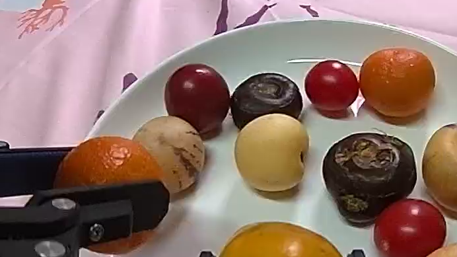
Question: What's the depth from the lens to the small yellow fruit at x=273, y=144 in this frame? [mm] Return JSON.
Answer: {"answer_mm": 194}

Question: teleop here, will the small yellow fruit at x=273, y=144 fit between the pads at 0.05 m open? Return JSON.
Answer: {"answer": true}

